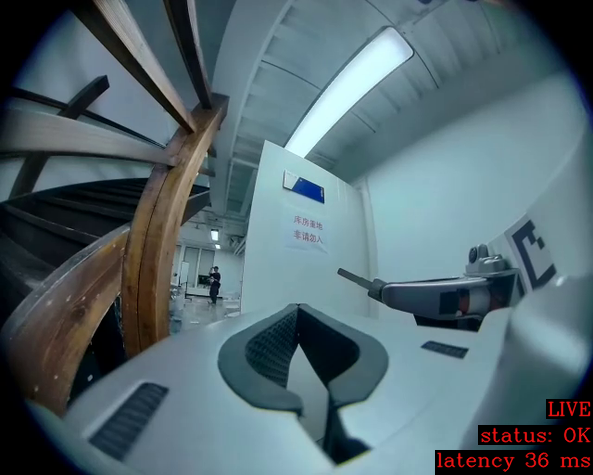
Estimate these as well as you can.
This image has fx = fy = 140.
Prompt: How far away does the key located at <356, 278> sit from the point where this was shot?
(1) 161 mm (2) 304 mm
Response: 1

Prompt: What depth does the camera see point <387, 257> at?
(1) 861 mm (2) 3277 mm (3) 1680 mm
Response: 1

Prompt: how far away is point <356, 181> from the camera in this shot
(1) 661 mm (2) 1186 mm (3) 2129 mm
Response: 2

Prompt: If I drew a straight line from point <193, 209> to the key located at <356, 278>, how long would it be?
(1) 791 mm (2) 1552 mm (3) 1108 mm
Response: 2

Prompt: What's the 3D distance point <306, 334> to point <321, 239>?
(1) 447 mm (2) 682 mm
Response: 2

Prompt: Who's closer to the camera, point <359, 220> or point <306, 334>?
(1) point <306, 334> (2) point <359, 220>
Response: 1

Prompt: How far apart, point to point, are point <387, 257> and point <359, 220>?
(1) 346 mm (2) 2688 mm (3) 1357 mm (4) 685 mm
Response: 1

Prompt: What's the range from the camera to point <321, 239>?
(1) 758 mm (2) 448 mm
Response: 1

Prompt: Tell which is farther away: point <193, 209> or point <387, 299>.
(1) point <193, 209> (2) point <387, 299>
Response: 1

